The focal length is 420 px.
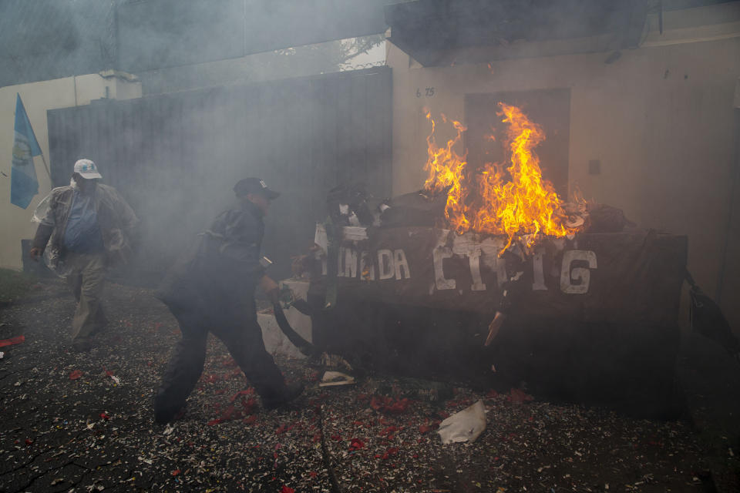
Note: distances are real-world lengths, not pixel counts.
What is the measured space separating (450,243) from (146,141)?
6696 mm

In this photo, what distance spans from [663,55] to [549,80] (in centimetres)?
128

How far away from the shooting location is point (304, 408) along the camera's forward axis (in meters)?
3.62

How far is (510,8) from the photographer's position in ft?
15.1

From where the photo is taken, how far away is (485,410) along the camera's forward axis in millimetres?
3441

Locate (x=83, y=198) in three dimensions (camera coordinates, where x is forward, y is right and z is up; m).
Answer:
(5.32, -3.60, 0.61)

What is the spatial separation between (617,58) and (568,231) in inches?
118

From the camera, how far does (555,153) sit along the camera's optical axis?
225 inches

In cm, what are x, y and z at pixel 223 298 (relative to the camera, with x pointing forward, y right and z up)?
(358, -123, -44)

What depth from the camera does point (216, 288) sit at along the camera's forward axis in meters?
3.57

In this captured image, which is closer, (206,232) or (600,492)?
(600,492)

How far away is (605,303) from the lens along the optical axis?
11.1 feet

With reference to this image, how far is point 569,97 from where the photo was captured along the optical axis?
5.55m

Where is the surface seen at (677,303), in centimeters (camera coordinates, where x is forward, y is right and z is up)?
(326, 236, -44)

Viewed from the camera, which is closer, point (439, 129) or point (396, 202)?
point (396, 202)

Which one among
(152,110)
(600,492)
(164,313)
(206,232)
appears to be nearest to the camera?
(600,492)

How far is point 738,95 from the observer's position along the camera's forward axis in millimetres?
4824

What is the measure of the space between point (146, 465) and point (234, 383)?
1.26 meters

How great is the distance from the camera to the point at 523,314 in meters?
3.56

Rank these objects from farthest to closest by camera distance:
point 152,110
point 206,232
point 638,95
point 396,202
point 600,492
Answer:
point 152,110
point 638,95
point 396,202
point 206,232
point 600,492

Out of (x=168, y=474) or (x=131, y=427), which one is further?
(x=131, y=427)

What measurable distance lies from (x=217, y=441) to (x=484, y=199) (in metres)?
3.35

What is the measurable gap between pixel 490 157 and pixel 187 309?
446cm
